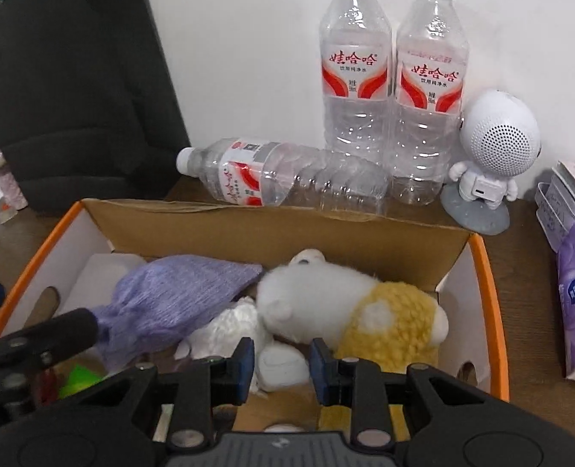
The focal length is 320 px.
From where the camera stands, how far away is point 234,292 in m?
0.21

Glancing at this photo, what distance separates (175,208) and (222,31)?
0.20 metres

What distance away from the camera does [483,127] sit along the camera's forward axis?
0.724 ft

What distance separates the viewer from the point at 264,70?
29.8 cm

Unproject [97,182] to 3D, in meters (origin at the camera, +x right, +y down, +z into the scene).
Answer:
(-0.203, -0.060, 0.295)

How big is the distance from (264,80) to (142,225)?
0.19 m

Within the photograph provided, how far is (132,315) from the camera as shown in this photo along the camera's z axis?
0.15m

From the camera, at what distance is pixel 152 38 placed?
0.27 meters

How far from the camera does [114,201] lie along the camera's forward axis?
0.24m

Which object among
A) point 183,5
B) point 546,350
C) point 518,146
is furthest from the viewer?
point 183,5

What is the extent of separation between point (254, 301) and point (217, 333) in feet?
0.13

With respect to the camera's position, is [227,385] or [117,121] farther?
[117,121]

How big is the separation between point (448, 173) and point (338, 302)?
0.664 ft

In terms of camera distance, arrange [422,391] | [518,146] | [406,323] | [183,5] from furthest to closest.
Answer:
[183,5] → [518,146] → [406,323] → [422,391]

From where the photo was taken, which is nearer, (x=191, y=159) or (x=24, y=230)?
(x=191, y=159)

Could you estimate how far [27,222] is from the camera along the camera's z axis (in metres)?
0.37

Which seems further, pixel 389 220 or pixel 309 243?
pixel 309 243

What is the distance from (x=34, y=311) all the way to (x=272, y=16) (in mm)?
336

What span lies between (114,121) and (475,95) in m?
0.34

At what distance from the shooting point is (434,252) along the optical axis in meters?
0.20

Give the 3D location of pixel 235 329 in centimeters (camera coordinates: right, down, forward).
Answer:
(-3.2, 5.9, 18.8)

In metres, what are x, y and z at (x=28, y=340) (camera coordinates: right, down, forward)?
(-0.088, 0.033, 0.076)

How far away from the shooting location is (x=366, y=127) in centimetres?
26.9
